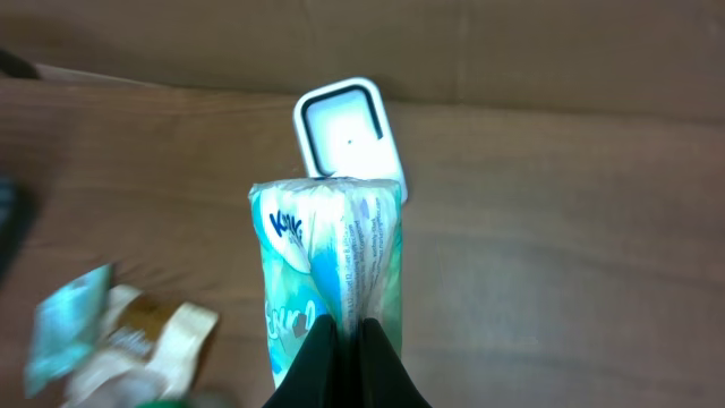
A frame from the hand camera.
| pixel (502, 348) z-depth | 0.33 meters. |
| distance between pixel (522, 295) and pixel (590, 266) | 0.07 meters. |
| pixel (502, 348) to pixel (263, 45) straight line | 0.41 meters. |
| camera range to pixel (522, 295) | 0.34 meters. |
